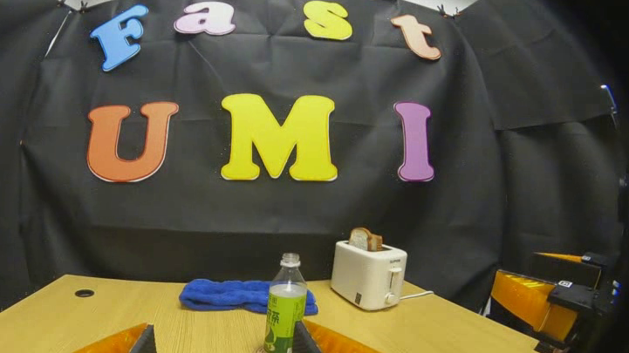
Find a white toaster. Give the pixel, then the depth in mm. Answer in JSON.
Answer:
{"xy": [368, 275], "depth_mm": 590}

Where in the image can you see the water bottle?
(283, 308)

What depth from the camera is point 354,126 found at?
0.857 meters

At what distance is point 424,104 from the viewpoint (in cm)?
89.4

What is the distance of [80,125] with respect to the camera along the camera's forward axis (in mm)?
655

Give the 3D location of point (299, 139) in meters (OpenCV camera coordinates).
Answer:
(-0.039, -0.121, 0.810)

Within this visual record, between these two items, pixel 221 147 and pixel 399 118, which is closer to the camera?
pixel 221 147

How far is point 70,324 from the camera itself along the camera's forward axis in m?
0.300

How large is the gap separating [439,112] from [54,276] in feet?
4.738

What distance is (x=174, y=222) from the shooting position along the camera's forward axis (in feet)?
2.215

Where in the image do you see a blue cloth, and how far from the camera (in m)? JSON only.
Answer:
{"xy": [236, 296], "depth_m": 0.558}

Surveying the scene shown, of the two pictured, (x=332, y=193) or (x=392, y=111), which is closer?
(x=332, y=193)

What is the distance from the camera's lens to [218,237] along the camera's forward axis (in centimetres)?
69.9

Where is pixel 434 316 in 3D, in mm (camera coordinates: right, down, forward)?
(322, 351, 555)

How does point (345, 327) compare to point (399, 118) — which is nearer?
point (345, 327)

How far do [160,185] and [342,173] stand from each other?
0.527 m

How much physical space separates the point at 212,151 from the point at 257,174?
0.152 m

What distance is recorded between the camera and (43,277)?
514 mm

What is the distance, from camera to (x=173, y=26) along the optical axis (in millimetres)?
796

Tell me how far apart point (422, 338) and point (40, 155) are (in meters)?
1.190
